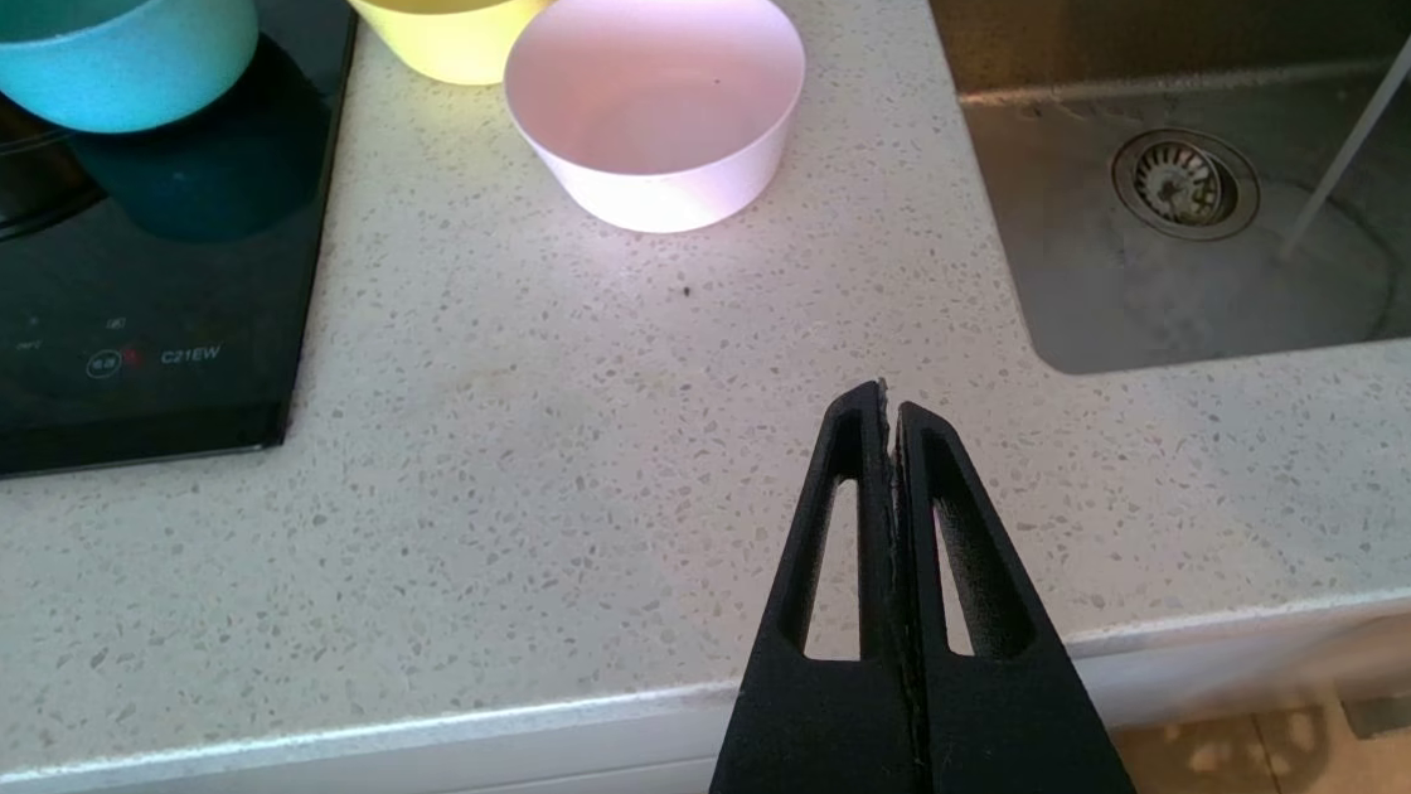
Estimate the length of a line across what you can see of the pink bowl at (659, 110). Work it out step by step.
True span ≈ 11.5 cm
Endpoints: (509, 110), (794, 110)
Apparent span = 794 - 509 = 285 px
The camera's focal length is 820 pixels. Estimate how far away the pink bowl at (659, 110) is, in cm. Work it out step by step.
Depth = focal length * true span / apparent span = 820 * 11.5 / 285 = 33.1 cm
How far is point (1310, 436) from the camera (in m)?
0.30
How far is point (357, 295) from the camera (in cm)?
33.5
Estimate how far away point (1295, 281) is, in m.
0.57
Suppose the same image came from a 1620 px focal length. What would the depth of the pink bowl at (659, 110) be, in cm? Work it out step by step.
Depth = focal length * true span / apparent span = 1620 * 11.5 / 285 = 65.4 cm
